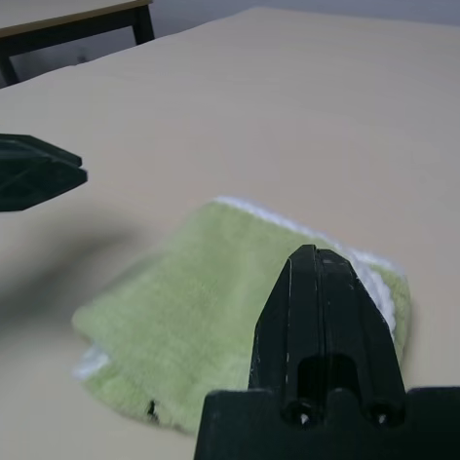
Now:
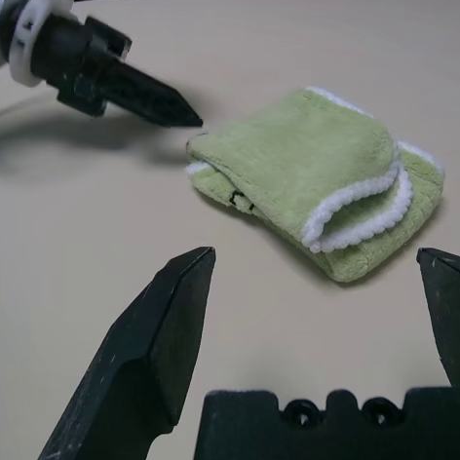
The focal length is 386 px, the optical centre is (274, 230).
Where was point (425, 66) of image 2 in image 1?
[346, 117]
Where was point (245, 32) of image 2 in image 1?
[142, 114]
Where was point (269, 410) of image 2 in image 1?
on the gripper
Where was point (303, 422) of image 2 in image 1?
on the gripper
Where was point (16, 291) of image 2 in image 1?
out of view
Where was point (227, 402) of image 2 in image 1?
on the gripper
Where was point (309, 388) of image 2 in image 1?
out of view
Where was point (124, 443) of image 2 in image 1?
on the gripper
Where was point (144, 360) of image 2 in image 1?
on the gripper
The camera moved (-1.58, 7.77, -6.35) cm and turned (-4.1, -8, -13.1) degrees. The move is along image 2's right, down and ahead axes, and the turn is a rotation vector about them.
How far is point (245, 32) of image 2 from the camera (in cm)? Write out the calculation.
Same point in image 1: (142, 114)
Lens distortion: small
With the camera's turn undone = (142, 114) rotated by (4.1, 8, 13.1) degrees = (229, 67)
Parallax in y = 67 - 32 = 35 px
Pixels from centre = 67 - 230 = -163 px
Depth = (focal length * move down - pixels from centre * move ahead) / parallax = (386 * 7.77 - (-163) * (-6.35)) / 35 = (2999.22 - 1035.05) / 35 = 1964.17 / 35 = 56.1 cm
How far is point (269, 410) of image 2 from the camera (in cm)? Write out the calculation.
Same point in image 1: it moves with the camera, so can't triangulate
Estimated depth ≈ 6.1 cm
